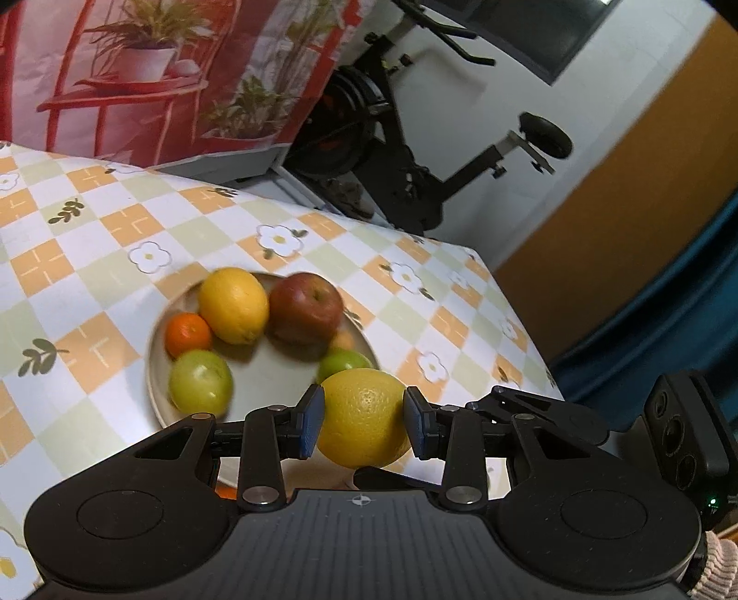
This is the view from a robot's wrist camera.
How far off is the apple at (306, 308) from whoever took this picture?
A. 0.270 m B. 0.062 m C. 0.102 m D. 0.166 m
A.

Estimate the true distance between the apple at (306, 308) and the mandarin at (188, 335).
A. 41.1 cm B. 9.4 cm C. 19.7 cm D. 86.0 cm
B.

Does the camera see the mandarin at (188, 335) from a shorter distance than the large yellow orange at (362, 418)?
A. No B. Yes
A.

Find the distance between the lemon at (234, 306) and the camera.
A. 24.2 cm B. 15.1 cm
A.

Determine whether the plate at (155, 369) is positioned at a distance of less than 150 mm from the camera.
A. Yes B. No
B.

